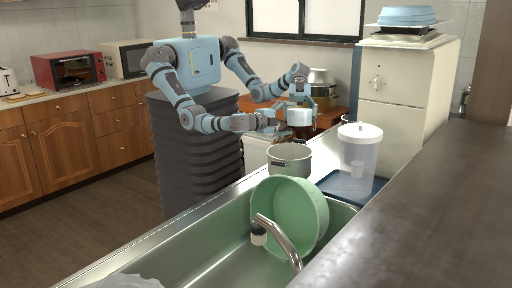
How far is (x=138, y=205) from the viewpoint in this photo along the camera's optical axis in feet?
9.850

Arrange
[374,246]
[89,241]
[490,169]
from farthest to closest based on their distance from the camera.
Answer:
[89,241] → [490,169] → [374,246]

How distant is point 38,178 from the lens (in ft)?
9.640

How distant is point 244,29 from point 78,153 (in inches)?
67.35

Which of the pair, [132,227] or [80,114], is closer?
[132,227]

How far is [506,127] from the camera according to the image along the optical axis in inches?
55.96

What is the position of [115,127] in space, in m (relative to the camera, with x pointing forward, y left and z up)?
(3.371, 1.240, 0.146)

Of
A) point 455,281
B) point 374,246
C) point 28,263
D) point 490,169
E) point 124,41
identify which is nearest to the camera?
point 455,281

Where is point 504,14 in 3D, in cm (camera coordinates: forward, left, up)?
(133.8, -87.1, 45.4)

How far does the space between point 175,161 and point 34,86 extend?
2.144 m

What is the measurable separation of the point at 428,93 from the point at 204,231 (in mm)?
869

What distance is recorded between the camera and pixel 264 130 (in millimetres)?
1330

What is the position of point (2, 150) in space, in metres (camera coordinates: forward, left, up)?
(2.700, 1.792, -0.046)

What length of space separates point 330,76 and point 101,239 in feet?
6.268

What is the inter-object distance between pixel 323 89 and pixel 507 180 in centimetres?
163.2

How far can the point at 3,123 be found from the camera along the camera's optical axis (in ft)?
8.758

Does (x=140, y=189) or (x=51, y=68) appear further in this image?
(x=140, y=189)

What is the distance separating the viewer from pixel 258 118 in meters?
1.302

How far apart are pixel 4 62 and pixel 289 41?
91.94 inches

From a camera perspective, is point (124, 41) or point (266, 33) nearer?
point (266, 33)

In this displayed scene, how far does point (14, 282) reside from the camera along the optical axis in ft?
7.287

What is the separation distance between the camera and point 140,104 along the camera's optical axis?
3.498 meters

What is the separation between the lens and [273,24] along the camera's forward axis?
3.005m
